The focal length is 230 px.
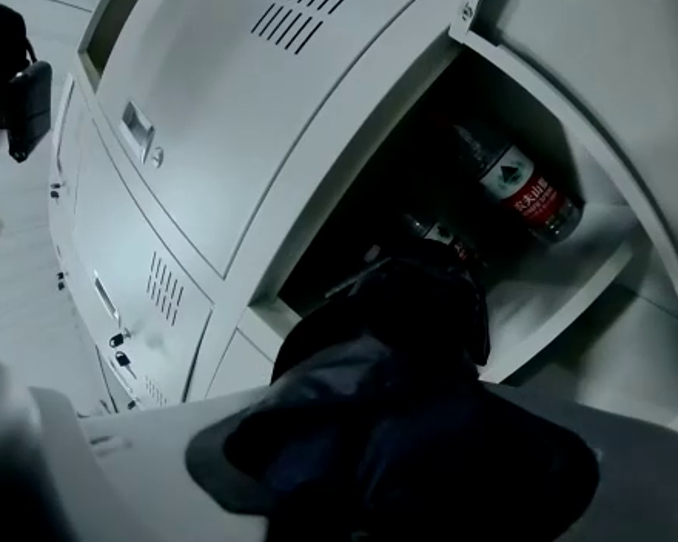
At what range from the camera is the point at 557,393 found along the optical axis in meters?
0.242

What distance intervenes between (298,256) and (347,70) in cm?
13.6

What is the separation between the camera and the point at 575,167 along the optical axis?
0.494ft

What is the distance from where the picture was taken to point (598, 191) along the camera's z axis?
0.144 metres

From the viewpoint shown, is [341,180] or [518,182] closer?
[341,180]

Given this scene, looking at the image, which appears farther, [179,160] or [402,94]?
[179,160]

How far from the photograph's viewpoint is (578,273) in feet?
0.478

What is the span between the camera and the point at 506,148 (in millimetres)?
193

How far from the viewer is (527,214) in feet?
0.669

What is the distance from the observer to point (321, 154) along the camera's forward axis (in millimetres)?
135

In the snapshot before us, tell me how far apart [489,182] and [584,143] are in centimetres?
14.9

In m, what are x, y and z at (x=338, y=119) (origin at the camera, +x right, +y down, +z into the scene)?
(-0.003, -0.089, 0.125)

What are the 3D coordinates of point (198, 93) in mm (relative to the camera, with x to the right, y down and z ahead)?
(-126, -147, 161)

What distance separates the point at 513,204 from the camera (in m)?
0.209

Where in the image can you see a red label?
(527,202)

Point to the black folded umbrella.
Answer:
[393,376]

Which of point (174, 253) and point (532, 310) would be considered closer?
point (532, 310)

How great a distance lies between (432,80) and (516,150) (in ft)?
0.492

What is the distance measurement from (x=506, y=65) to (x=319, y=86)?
4.30 inches
